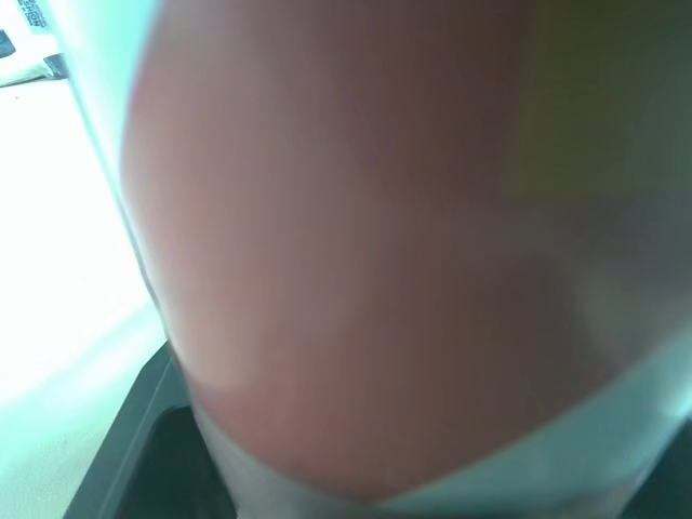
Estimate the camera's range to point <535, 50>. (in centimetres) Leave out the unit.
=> 5.0
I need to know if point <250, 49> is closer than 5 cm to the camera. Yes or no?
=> No.
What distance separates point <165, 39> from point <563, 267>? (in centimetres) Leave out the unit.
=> 7.1
